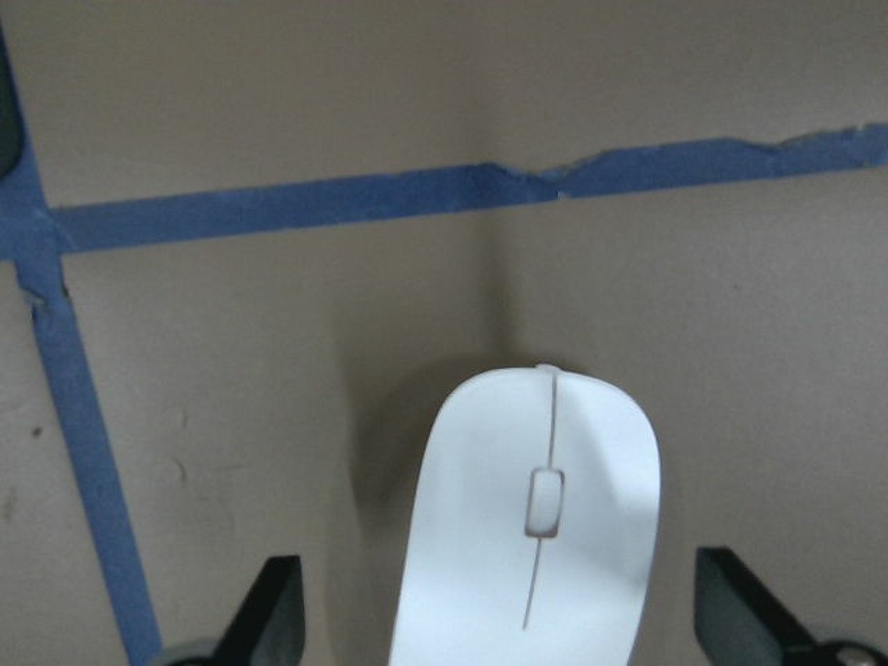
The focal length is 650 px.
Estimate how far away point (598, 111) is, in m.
0.143
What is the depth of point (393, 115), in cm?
14.0
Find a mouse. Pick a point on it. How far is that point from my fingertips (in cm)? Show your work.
Where the fingertips would meet: pixel (494, 565), depth ≈ 16.0 cm
Mouse: pixel (532, 540), depth ≈ 15.0 cm
Forward = object depth - fingertip depth = 15.0 - 16.0 = -1.0 cm
Right of the fingertips ≈ 0.8 cm
Down from the fingertips ≈ -1.0 cm
Straight-line distance = √(forward² + right² + down²) = √((-1.0)² + 0.8² + (-1.0)²) = 1.6 cm
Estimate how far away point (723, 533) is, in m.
0.177
